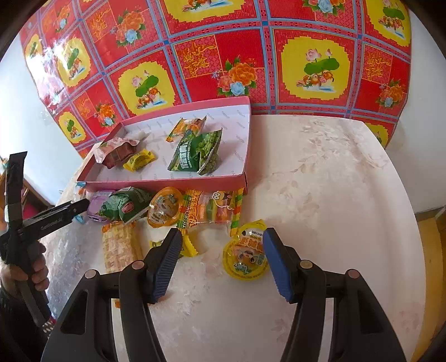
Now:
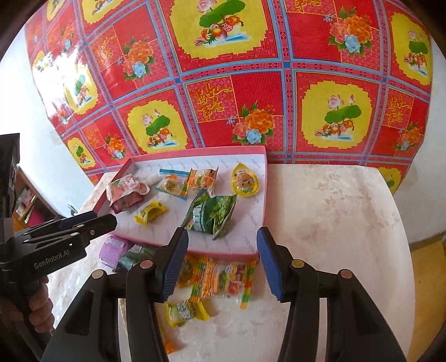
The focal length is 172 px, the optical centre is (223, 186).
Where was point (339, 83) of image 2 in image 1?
[315, 38]
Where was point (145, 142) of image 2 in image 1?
[135, 104]
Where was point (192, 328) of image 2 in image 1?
[179, 270]
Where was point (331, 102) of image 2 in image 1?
[309, 55]
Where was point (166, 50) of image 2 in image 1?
[156, 17]
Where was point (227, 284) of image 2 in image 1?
[215, 210]
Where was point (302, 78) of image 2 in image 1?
[279, 34]
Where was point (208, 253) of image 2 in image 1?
[194, 181]
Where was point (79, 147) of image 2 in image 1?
[70, 120]
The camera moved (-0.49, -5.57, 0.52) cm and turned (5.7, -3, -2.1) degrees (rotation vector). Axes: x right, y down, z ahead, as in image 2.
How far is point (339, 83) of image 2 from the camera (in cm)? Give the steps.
Same point in image 1: (315, 38)
Lens distortion: too large to triangulate
Estimated depth: about 15.4 cm
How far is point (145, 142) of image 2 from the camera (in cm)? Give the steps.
Same point in image 1: (135, 104)
Lens distortion: too large to triangulate
Estimated depth: about 29.9 cm
